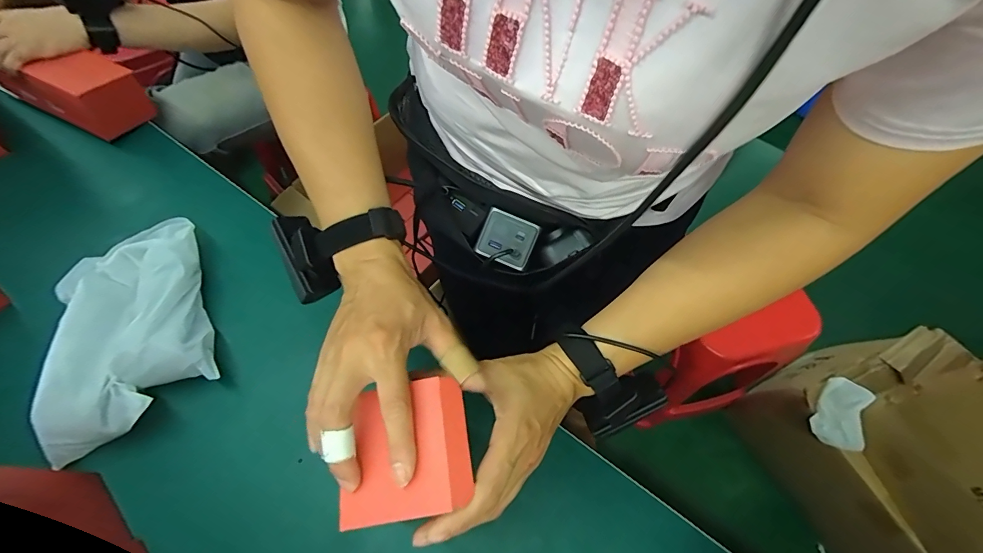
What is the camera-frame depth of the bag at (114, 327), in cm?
46.0
